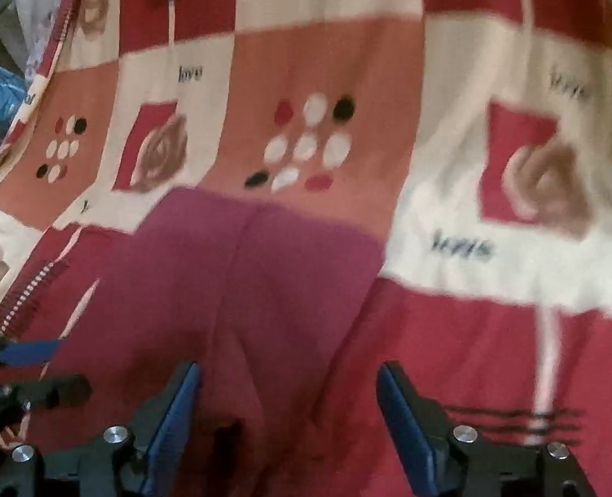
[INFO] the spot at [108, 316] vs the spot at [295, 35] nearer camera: the spot at [108, 316]
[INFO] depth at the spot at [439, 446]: 0.067 m
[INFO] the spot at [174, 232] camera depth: 0.215 m
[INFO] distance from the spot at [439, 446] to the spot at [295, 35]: 0.427 m
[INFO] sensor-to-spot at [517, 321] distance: 0.184 m
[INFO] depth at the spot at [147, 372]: 0.150 m
